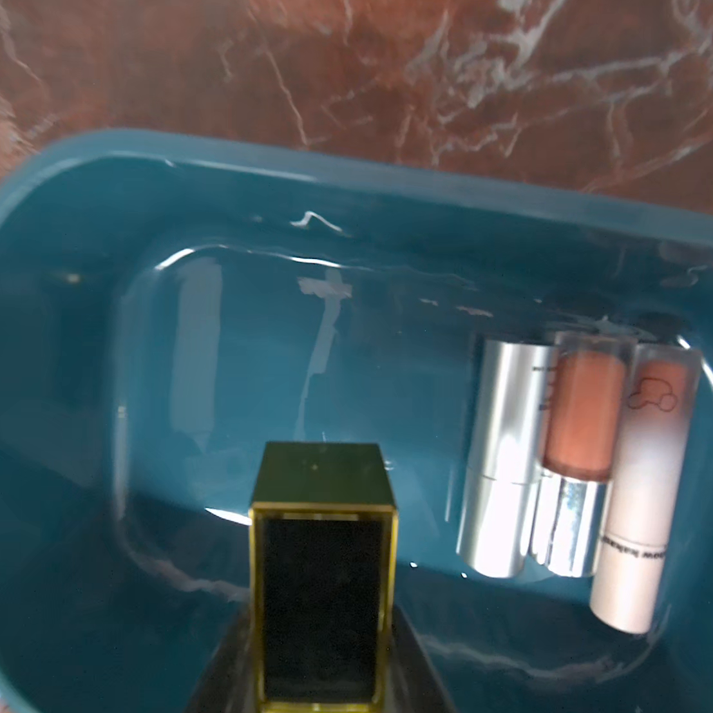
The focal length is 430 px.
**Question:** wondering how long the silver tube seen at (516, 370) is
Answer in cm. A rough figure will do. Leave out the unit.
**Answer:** 7

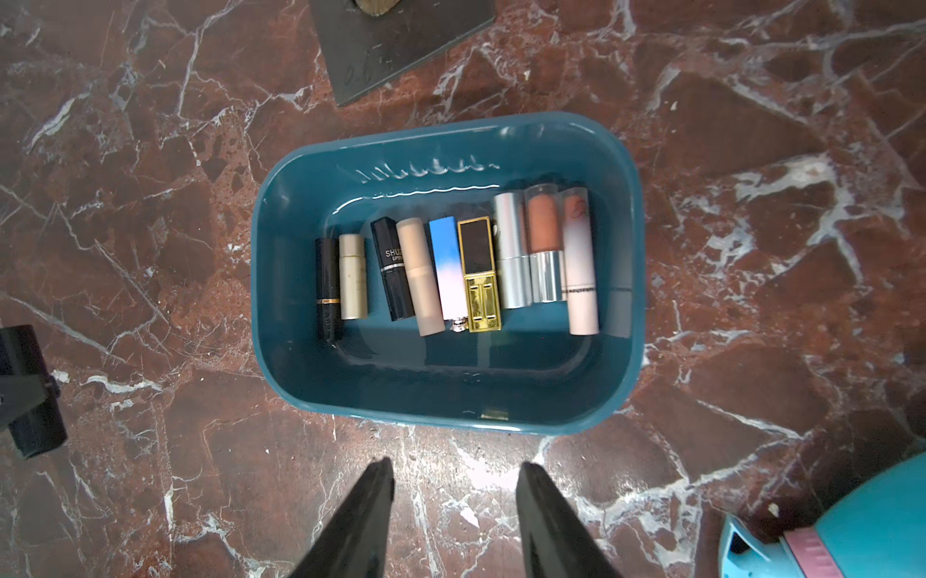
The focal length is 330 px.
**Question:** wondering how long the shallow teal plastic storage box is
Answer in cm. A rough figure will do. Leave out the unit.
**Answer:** 25

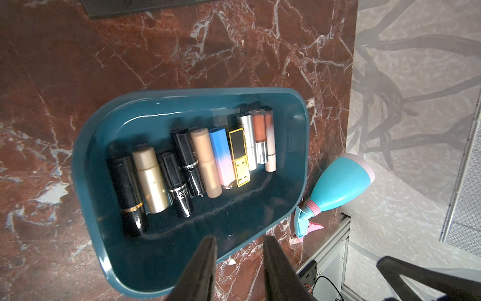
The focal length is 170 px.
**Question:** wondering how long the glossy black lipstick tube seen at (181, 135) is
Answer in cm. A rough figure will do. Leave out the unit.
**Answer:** 8

